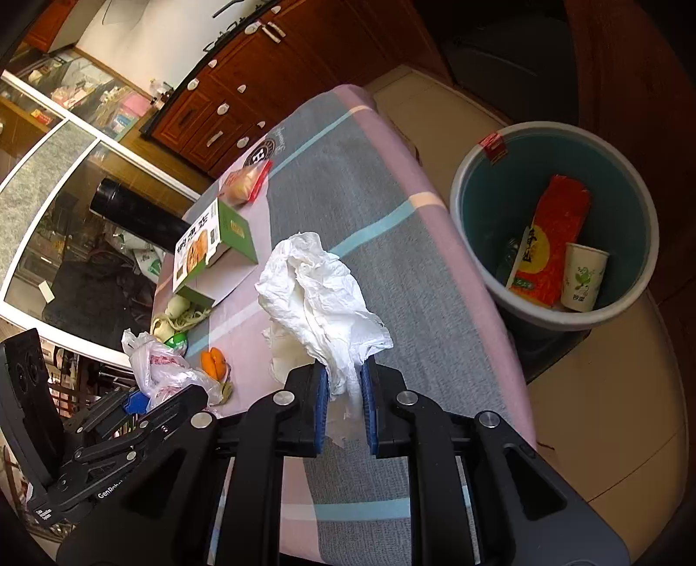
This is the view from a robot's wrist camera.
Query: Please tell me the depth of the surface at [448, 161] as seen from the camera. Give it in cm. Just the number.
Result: 77.7
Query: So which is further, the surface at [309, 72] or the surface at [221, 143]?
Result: surface at [221, 143]
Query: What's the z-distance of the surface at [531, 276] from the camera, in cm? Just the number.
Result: 31.8
